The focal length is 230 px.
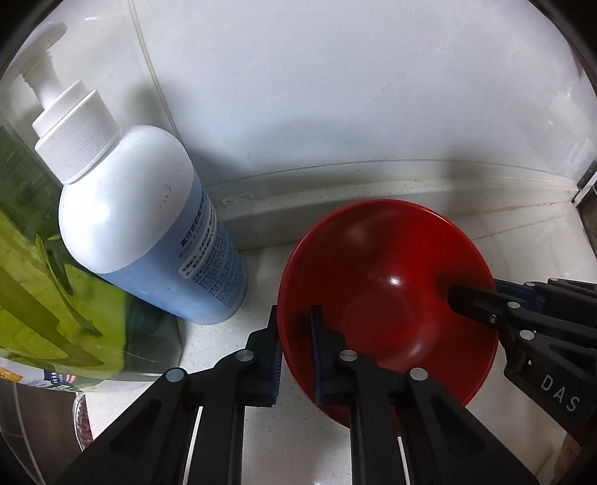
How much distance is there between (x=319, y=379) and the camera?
0.224 feet

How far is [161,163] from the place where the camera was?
0.06 meters

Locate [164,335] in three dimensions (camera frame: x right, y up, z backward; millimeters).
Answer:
(-87, -55, -127)

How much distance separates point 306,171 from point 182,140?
0.250ft

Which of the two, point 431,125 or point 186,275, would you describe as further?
point 431,125

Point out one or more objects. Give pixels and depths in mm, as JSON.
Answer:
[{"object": "pump bottle", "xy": [149, 224], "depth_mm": 64}, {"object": "red bowl", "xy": [388, 299], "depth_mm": 139}, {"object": "pale counter", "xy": [260, 435], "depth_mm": 112}]

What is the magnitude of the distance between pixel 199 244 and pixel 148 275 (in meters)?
0.03

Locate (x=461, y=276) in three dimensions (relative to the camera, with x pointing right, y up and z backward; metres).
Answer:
(0.097, -0.013, -0.108)

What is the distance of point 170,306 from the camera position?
101mm

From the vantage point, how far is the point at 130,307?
97 mm

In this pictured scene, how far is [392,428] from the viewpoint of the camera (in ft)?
0.14

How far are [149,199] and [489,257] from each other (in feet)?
0.82

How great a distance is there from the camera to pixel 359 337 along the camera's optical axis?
0.13m

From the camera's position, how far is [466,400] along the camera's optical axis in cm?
7.1

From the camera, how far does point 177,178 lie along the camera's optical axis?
0.234 ft

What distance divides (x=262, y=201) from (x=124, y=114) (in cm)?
10.1

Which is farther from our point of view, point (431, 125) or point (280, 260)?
point (280, 260)

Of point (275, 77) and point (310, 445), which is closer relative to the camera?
point (275, 77)
